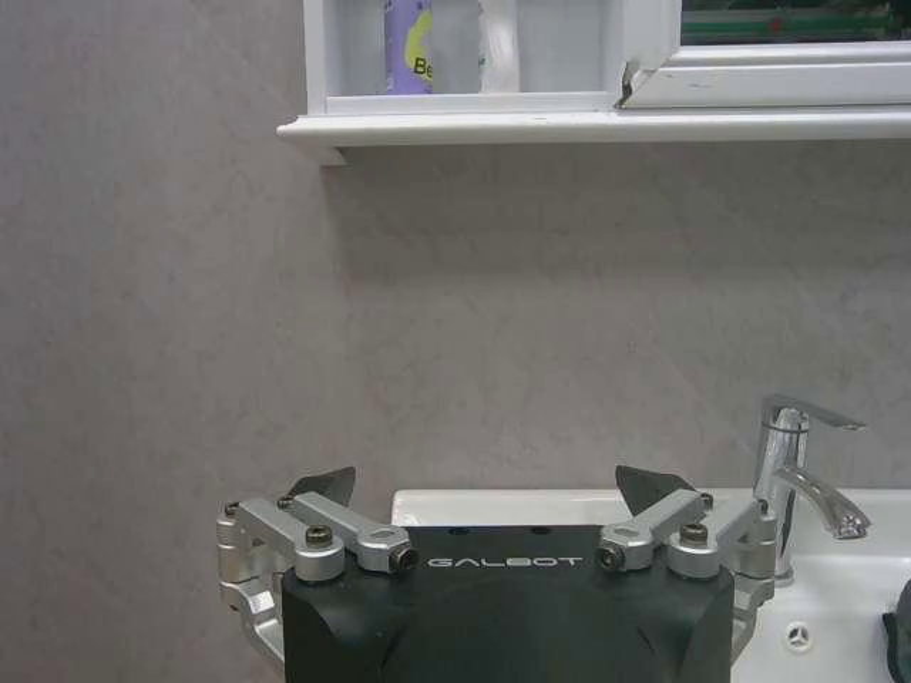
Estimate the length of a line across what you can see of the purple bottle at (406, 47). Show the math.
True size ≈ 3.8 cm
Edge pixels: (386, 47), (429, 47)
Size in pixels = 429 - 386 = 43 px
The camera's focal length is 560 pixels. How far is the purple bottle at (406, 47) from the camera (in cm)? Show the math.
Distance from the camera = focal length × true size / size in pixels = 560 × 3.8 / 43 = 49.5 cm
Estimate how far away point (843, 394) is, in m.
0.62
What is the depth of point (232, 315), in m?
0.64
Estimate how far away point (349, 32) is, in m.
0.58
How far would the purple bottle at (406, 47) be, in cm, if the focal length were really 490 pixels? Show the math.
Distance from the camera = focal length × true size / size in pixels = 490 × 3.8 / 43 = 43.3 cm
